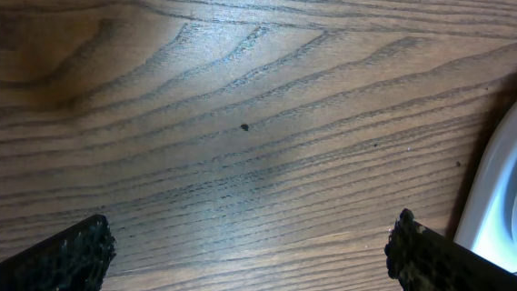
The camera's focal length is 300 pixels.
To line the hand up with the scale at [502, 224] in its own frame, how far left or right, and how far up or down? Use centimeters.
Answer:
Move 16.9 centimeters to the right and 7.5 centimeters down.
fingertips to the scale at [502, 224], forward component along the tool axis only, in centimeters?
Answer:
It's 8.1 centimeters.
